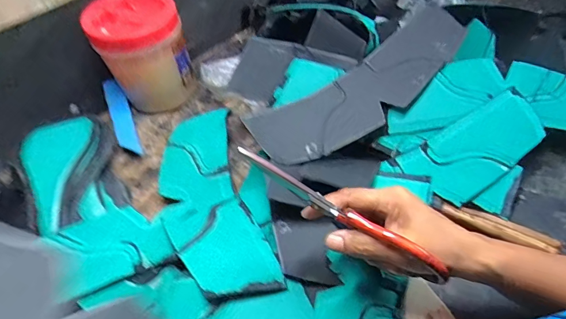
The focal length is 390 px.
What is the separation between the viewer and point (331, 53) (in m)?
0.51

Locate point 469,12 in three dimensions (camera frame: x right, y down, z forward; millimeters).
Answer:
(270, -211, 556)

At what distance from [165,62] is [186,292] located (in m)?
0.35

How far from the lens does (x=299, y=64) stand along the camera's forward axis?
50.8 centimetres

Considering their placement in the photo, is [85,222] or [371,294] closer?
[371,294]

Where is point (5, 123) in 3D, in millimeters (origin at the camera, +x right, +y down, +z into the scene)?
(-393, -51, 587)

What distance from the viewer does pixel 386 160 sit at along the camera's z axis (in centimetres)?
47.7

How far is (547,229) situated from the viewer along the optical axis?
1.388 feet

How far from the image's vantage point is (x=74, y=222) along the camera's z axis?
46.7 centimetres

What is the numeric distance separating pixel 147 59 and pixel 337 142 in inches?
11.36

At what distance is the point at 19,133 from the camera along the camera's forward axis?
601 millimetres

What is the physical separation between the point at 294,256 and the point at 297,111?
0.19 m

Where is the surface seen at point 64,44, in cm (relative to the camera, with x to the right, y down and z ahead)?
(-31.3, -16.5, 59.3)

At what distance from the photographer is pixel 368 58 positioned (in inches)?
20.11

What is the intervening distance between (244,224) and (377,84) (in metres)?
0.24

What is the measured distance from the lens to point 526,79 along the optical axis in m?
0.48

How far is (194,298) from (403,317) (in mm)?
197

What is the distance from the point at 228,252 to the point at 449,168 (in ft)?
0.88

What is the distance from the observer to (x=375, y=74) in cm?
50.2

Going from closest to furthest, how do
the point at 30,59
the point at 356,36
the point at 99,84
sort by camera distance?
the point at 356,36, the point at 30,59, the point at 99,84

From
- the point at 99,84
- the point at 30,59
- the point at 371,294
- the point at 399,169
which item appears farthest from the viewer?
the point at 99,84

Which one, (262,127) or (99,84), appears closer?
(262,127)

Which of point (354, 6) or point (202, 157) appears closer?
point (202, 157)
